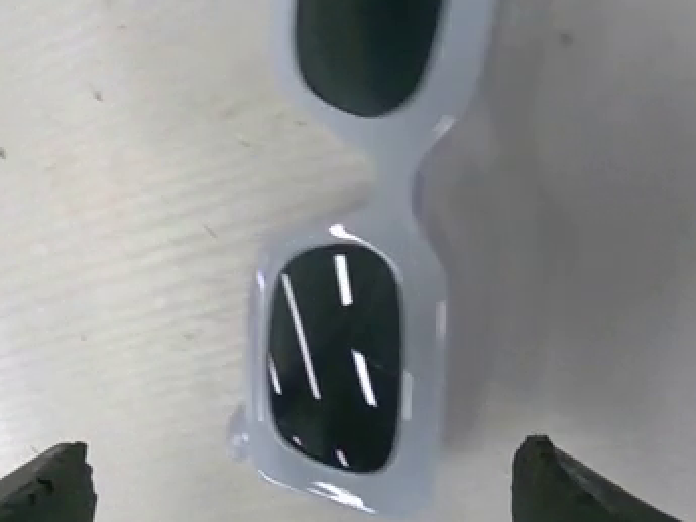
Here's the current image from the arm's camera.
Query: Distance of the surface at (150, 252) from the lens? Measure in inches. Answer in a sentence.
Result: The z-distance from the camera to the surface at (150, 252) is 8.3 inches.
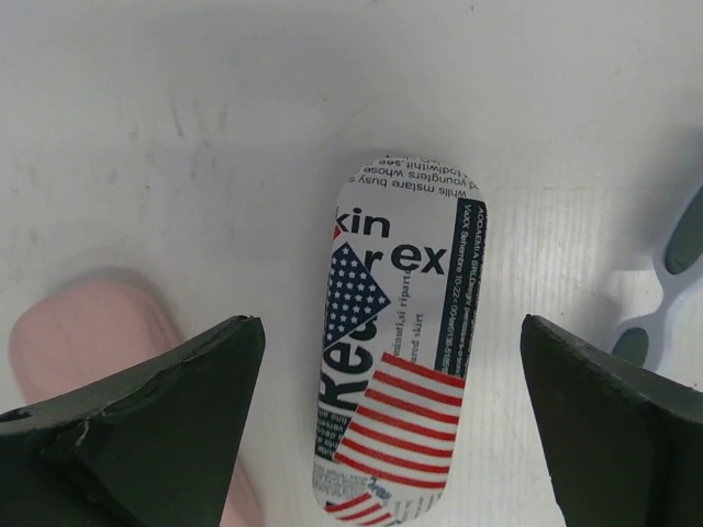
Query: Distance of the surface at (458, 503) from the lens? Measure in inches. Answer in a sentence.
Result: The z-distance from the camera to the surface at (458, 503) is 9.3 inches.
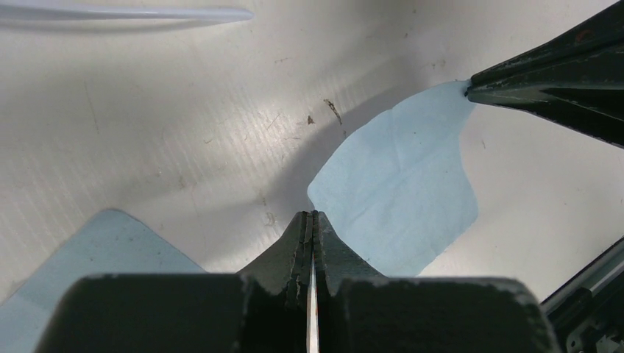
Query: Distance of the surface at (244, 219) from the lens? Measure in inches. Answer in a sentence.
Result: The z-distance from the camera to the surface at (244, 219) is 7.0 inches.
